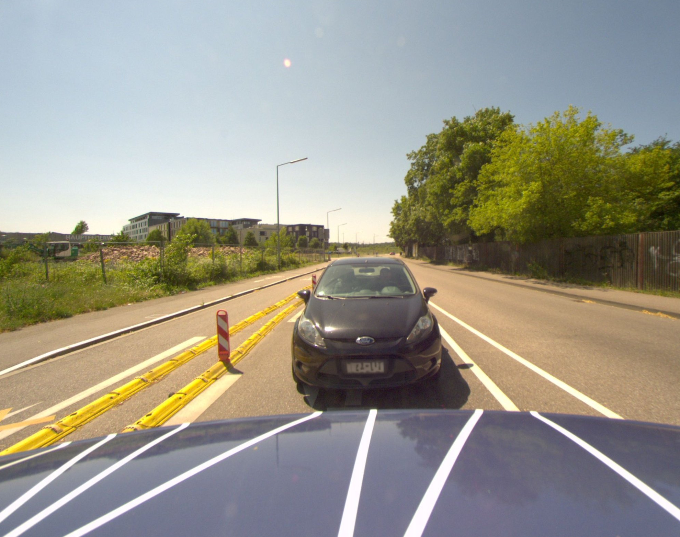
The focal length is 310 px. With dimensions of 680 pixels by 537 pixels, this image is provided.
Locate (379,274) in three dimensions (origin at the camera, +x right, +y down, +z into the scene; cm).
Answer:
(62, 8, 464)

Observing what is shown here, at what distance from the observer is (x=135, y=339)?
23.0 feet

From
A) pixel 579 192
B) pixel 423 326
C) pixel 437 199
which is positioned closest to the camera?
pixel 423 326

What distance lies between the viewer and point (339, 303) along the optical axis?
526 cm

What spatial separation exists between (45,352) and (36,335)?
1.62 metres

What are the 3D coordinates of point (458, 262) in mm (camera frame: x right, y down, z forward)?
(11207, -535, 28137)

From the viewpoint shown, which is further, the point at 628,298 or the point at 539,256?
the point at 539,256

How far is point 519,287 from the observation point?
1319 cm

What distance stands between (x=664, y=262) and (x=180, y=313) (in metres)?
14.9

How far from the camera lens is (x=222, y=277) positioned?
17.1 metres

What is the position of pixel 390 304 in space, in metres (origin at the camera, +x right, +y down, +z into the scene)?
(0.69, 0.46, 4.11)

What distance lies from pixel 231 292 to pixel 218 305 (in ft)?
10.6

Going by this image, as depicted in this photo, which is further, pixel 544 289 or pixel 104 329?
pixel 544 289

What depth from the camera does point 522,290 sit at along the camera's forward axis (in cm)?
1261

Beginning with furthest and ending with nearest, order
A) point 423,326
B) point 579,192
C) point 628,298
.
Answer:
point 579,192 > point 628,298 > point 423,326

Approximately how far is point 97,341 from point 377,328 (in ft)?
19.9

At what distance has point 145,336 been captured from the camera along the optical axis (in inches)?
285

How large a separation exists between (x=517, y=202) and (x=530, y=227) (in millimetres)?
1344

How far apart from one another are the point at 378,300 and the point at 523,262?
1581cm

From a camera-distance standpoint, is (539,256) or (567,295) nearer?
(567,295)

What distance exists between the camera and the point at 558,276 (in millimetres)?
13983

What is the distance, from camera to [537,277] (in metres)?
14.9

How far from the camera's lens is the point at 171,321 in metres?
8.29
